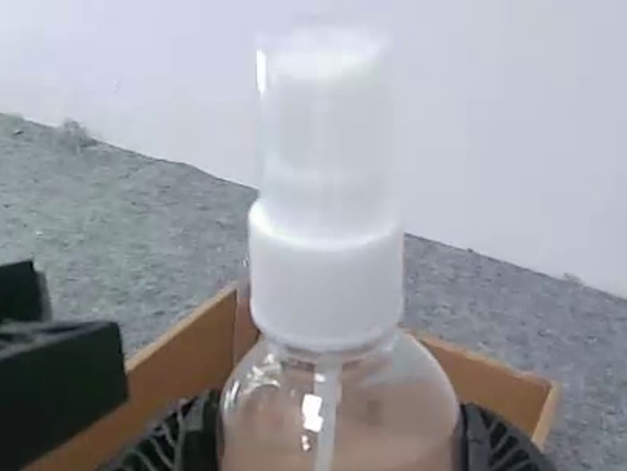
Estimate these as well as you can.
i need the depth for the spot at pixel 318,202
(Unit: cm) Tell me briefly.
The spot at pixel 318,202 appears at a camera distance of 8.4 cm.
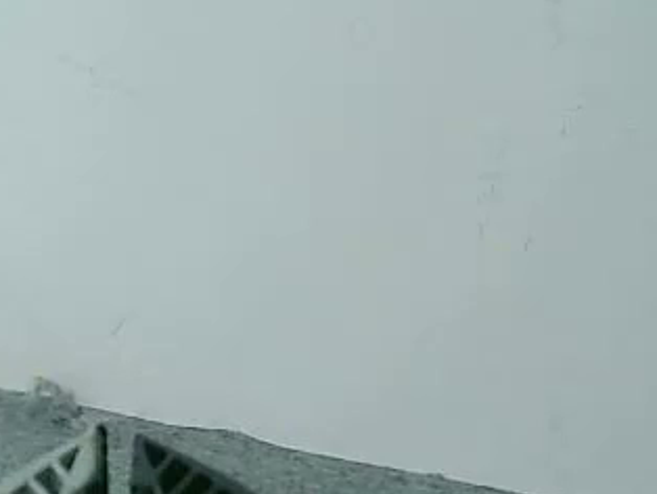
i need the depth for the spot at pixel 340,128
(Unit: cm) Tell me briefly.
The spot at pixel 340,128 appears at a camera distance of 45.5 cm.
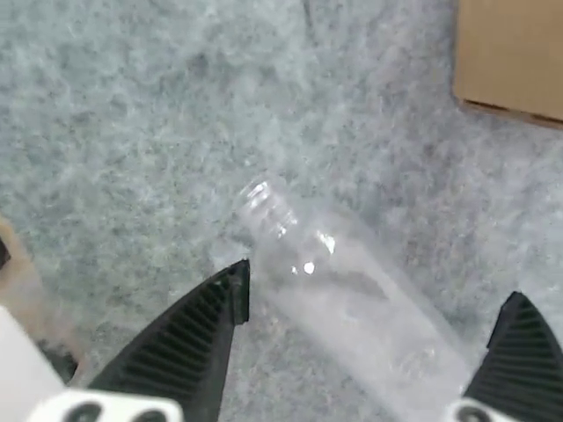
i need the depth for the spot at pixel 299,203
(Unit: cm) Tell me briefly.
The spot at pixel 299,203 appears at a camera distance of 15.2 cm.
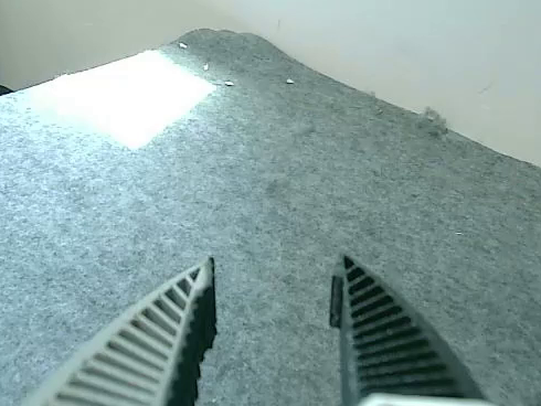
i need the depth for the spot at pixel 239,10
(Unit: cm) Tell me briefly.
The spot at pixel 239,10 appears at a camera distance of 59.2 cm.
